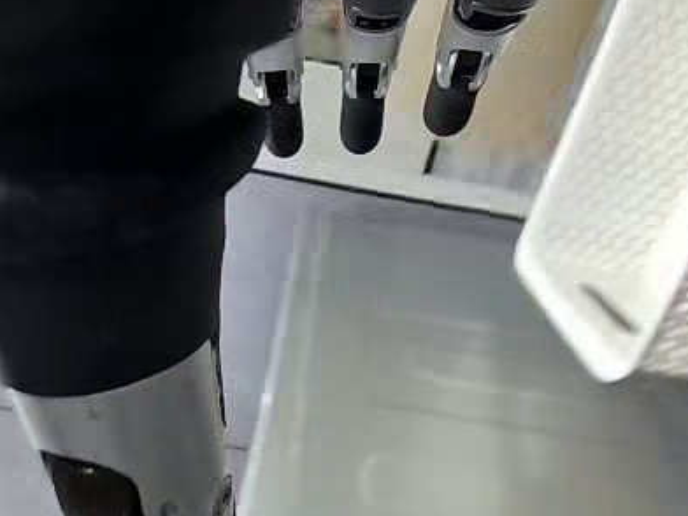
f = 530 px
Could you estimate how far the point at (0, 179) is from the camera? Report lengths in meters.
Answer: about 0.046 meters
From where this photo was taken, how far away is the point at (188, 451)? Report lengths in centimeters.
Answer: about 6.7 centimeters
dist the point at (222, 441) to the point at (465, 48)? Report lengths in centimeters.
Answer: about 11.8 centimeters
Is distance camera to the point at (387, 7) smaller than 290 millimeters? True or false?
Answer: true
